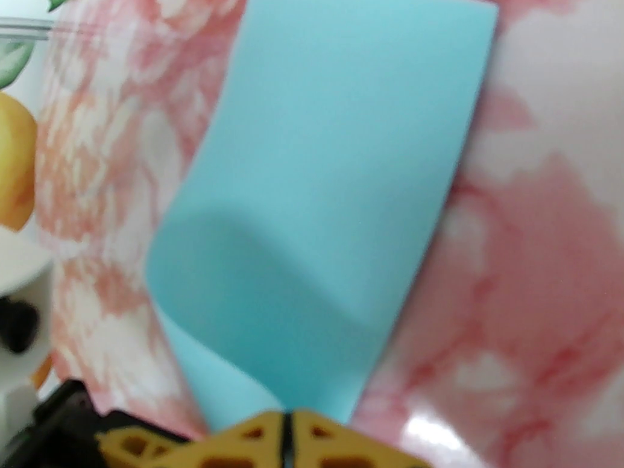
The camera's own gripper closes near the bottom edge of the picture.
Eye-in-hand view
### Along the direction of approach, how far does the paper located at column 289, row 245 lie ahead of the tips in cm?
About 5.2 cm.

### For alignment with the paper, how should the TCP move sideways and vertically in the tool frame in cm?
0.3 cm left and 2.5 cm up.

